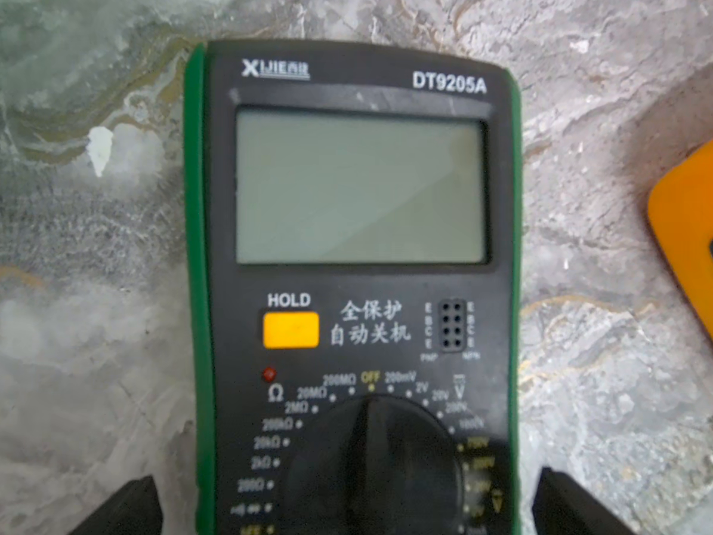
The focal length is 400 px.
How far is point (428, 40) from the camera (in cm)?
12.7
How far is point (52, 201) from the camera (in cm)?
10.7
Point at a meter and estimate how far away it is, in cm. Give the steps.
Position in the image: (354, 147)
Endpoints: (193, 327), (515, 327)
Apparent span = 515 − 193 = 322 px
True span ≈ 7.3 cm
Distance from the camera = focal length × true span / apparent span = 400 × 7.3 / 322 = 9.1 cm
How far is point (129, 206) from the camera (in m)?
0.11
